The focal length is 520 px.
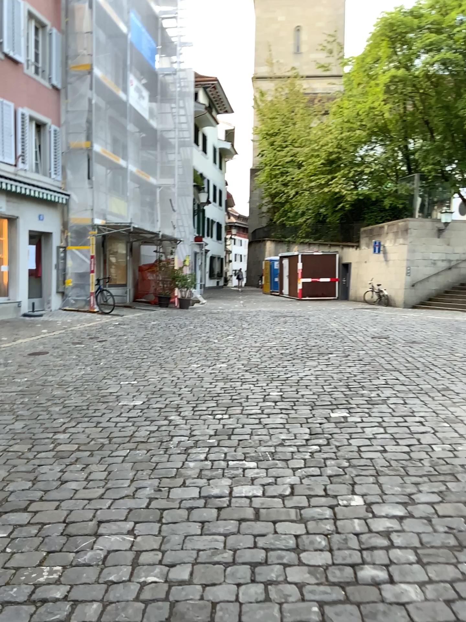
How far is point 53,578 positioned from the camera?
7.11ft

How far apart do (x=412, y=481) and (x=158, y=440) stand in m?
1.79

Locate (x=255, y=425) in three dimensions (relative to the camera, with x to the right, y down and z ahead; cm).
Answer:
(17, 92, 411)

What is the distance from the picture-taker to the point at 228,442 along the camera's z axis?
12.2ft

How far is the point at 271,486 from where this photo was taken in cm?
297

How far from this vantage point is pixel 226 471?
3.19 m

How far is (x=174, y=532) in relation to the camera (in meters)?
2.49

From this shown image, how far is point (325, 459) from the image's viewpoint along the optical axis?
335 cm

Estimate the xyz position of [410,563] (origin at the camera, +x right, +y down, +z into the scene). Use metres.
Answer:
(0.75, 1.08, 2.19)

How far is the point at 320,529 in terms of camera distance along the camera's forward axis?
2480 mm

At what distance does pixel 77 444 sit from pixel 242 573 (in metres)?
1.97

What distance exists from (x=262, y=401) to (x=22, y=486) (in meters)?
2.32

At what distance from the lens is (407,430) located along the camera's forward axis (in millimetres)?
3869

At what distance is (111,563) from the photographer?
2.25 metres

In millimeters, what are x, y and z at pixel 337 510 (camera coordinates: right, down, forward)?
(534, 1037, 2662)
